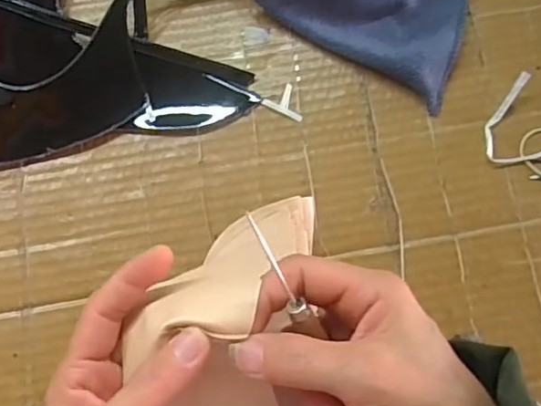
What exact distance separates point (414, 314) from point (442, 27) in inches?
8.99

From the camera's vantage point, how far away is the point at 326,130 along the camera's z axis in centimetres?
39.1

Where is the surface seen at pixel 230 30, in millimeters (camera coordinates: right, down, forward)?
(-29, -123, 406)

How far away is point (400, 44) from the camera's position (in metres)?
0.40

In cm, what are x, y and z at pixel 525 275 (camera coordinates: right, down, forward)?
(15.8, 4.5, 37.5)

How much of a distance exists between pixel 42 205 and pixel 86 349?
0.462ft

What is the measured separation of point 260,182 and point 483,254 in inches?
5.86

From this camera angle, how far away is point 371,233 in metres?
0.38

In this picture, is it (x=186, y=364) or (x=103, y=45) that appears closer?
(x=186, y=364)

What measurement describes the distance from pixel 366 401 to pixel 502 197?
201 millimetres

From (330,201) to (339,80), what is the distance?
0.09m

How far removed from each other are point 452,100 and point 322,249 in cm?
13.8

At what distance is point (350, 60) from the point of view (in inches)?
15.76

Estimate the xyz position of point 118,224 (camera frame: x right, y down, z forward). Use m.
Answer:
(-0.099, 0.014, 0.374)

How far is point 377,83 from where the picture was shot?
1.309 ft

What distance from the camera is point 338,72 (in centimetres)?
40.1

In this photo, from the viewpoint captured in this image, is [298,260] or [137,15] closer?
[298,260]

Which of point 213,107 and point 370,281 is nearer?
point 370,281

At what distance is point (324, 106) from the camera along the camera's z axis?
0.39 metres

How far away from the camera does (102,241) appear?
0.37 m

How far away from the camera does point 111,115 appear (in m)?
0.38
